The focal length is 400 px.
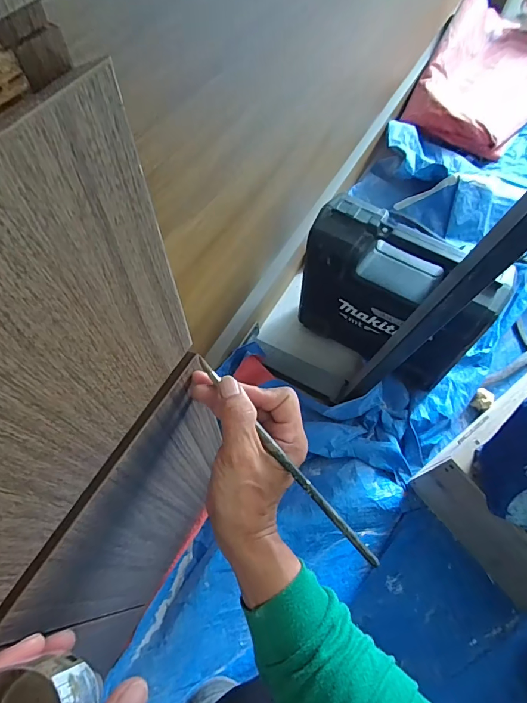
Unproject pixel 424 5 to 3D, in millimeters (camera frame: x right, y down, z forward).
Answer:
(367, -778, 916)

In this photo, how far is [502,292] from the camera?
584mm

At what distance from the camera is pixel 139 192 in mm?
191

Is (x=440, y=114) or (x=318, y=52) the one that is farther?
(x=440, y=114)

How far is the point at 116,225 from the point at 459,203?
3.405 feet

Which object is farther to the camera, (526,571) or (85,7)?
(526,571)

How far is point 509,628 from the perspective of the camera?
61.9 centimetres

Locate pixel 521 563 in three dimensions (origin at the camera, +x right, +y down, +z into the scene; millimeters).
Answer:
(389, 320, 560)

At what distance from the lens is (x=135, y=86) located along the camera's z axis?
1.040 ft

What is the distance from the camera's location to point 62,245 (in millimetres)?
164

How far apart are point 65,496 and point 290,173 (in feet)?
1.97

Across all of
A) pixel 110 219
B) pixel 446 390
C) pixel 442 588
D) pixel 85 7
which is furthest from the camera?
pixel 446 390

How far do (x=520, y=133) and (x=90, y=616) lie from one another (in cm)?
156.4

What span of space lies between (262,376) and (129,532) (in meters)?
0.46

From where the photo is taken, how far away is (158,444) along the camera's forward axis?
1.148 feet

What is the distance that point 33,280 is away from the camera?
159 millimetres

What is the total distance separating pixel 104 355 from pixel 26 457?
0.06 metres

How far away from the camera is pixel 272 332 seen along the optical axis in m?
0.91

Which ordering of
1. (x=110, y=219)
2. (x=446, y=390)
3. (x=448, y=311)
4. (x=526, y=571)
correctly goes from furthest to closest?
(x=446, y=390) > (x=526, y=571) > (x=448, y=311) > (x=110, y=219)

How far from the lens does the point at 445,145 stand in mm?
1166

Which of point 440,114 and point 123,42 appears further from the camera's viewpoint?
point 440,114

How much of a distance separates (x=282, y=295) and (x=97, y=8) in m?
0.68

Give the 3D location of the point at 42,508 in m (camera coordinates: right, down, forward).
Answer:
(-0.125, 0.090, 0.230)
